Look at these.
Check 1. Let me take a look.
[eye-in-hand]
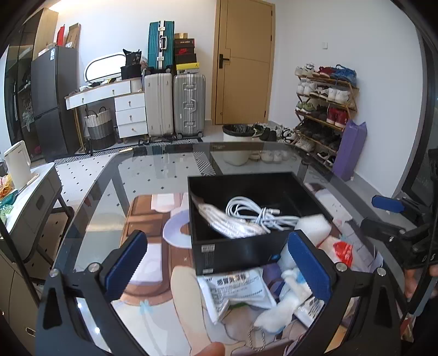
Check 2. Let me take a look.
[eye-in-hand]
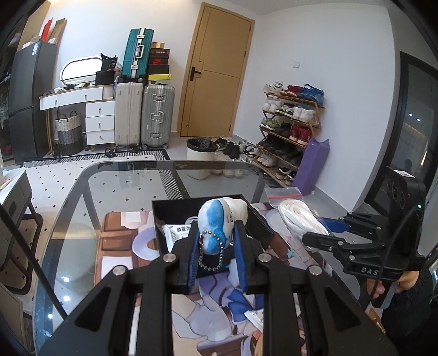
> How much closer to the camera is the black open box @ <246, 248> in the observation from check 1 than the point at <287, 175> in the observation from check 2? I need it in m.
1.434
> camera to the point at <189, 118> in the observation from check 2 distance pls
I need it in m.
2.296
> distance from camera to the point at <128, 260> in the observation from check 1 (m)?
0.075
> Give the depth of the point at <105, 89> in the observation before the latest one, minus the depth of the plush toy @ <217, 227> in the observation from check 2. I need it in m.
1.154
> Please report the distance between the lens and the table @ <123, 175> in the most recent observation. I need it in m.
0.455
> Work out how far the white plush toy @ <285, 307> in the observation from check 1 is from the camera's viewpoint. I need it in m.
0.130
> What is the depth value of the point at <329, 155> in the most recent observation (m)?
1.342
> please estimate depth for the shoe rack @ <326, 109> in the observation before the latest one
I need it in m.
1.290
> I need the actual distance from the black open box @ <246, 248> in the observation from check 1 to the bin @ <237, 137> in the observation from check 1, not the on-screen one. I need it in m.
1.092
